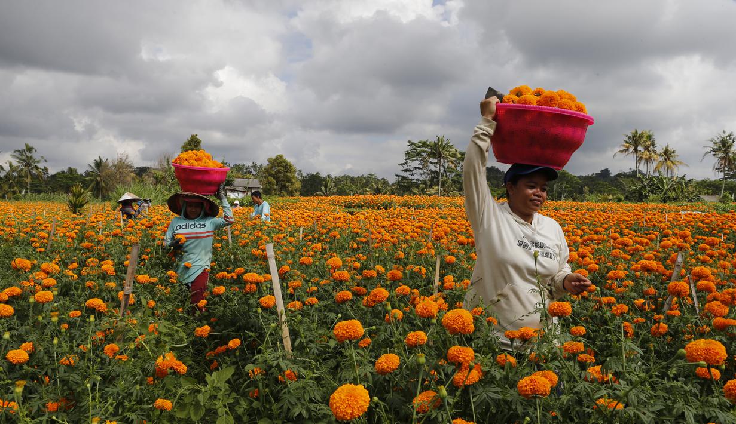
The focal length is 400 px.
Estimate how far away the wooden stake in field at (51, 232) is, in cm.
438.5
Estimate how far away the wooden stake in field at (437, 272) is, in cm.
244.3
